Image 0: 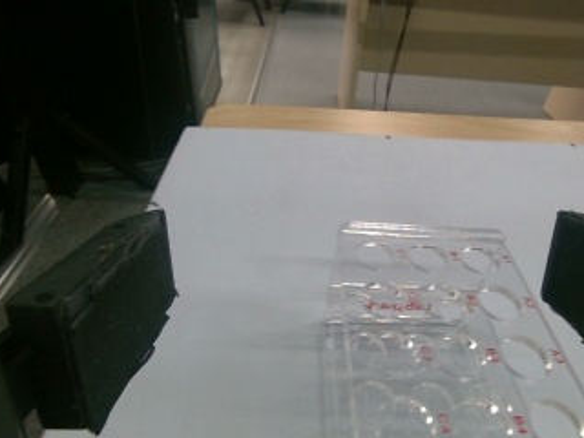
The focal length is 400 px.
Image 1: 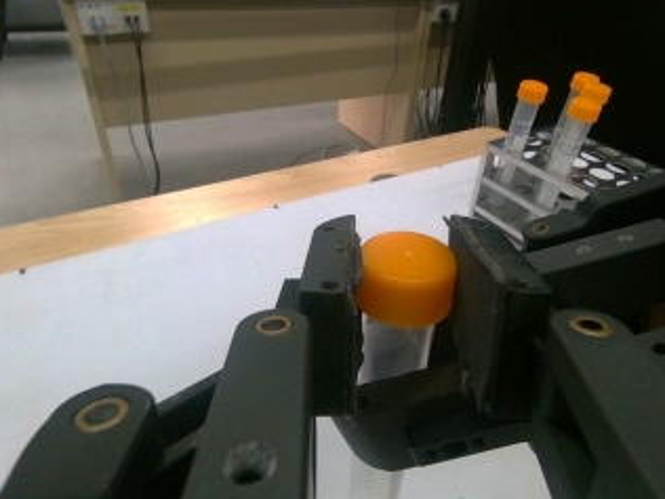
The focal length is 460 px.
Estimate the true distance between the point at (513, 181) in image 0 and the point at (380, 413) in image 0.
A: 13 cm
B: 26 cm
B
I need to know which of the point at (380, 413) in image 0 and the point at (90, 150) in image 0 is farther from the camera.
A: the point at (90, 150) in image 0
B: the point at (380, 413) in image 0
A
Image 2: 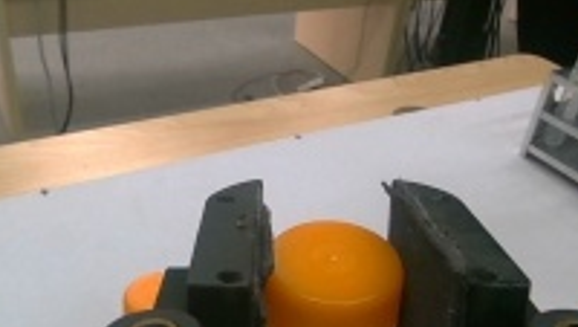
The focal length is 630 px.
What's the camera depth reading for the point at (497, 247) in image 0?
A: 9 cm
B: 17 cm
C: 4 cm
B
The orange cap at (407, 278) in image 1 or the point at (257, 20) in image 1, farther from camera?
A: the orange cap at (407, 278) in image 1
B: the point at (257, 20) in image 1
B
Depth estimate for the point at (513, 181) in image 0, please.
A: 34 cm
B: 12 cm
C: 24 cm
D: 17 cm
A
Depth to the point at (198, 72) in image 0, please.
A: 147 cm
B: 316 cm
A
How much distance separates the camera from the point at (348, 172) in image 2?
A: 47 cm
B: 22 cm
A
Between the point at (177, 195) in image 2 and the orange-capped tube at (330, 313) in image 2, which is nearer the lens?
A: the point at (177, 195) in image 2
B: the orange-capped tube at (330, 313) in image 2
B
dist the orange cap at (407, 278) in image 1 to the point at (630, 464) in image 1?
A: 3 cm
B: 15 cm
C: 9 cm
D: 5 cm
D
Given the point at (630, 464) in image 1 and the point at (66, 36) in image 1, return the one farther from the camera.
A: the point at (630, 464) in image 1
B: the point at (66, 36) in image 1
B
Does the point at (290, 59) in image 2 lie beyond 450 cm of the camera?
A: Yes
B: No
B
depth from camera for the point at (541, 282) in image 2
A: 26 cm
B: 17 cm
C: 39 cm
C
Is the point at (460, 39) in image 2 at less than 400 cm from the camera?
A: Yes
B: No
A
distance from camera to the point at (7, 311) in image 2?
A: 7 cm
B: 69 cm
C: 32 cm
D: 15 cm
C
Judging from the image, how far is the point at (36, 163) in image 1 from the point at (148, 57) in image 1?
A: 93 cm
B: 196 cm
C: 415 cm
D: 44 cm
A
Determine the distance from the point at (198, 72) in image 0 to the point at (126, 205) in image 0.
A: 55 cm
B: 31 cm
A
